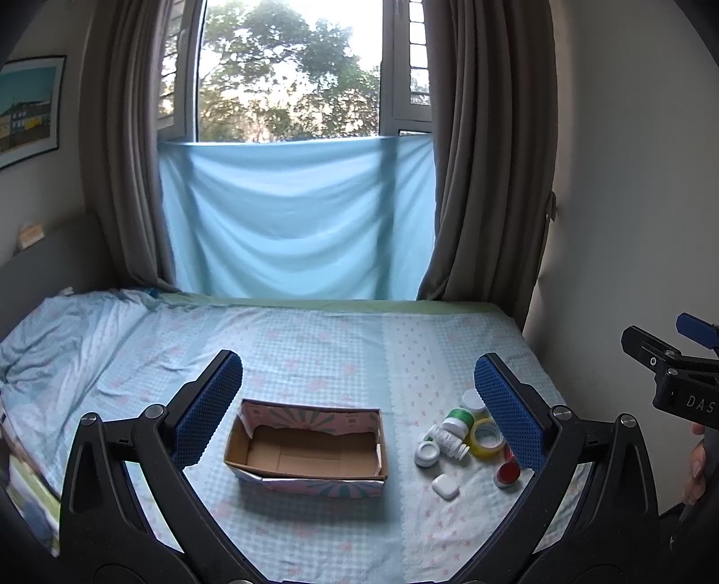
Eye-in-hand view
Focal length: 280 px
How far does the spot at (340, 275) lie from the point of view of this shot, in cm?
Roughly 126.9 centimeters.
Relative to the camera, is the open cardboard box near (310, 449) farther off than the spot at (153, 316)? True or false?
False.
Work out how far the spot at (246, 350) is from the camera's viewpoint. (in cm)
Roughly 81.0 centimeters.
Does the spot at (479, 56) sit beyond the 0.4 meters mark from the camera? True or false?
True.
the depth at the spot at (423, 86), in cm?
Roughly 91.9 centimeters.
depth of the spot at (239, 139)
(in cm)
Roughly 102.2 centimeters.
